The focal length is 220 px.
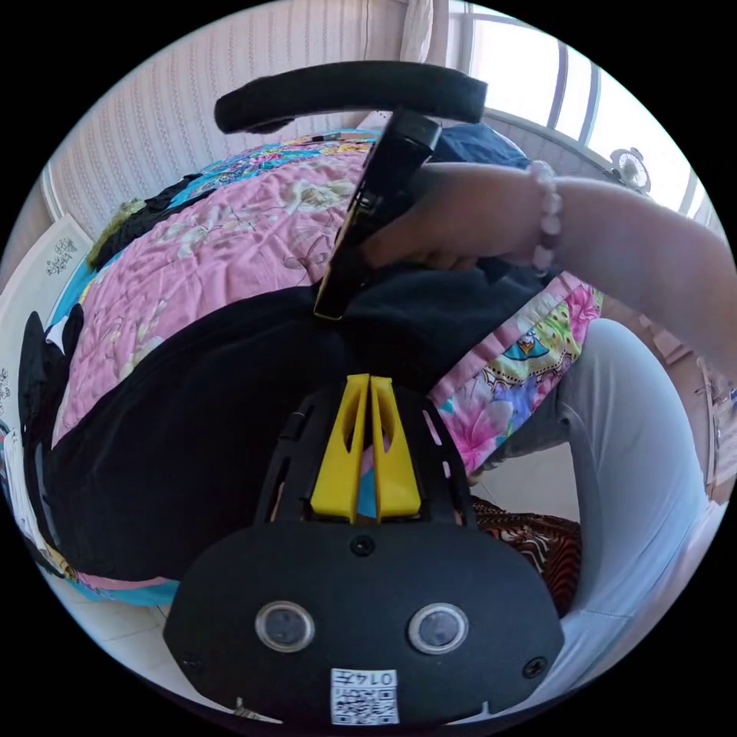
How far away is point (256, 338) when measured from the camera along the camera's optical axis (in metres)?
0.19

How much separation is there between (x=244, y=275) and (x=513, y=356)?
1.242 ft

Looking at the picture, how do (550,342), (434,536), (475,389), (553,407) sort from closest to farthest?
(434,536)
(475,389)
(550,342)
(553,407)

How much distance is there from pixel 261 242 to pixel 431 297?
0.30 meters

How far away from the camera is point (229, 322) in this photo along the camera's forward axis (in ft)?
0.64

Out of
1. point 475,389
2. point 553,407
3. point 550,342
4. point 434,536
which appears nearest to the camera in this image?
point 434,536

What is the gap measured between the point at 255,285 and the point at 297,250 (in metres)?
0.09

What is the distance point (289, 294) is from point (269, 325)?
0.155 feet

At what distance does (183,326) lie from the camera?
0.705 feet

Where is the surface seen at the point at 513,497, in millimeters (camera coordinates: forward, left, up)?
(718, -603, -518)

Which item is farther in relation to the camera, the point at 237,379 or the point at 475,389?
the point at 475,389

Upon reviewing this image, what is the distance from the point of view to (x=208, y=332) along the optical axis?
0.19m

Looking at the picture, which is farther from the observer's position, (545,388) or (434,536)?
(545,388)

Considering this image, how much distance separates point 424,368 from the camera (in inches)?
7.87

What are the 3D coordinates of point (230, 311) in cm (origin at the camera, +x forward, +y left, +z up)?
(19.9, 15.3, 7.0)

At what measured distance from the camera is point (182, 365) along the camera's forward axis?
0.17 m

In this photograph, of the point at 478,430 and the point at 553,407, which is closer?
the point at 478,430

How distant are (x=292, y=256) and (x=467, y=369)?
0.28 metres

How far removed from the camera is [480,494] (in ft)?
2.39

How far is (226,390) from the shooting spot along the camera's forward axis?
167 mm

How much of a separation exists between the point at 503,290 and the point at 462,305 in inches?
2.88

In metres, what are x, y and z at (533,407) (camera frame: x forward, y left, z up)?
(0.271, -0.244, -0.047)

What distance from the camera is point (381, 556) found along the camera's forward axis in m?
0.04
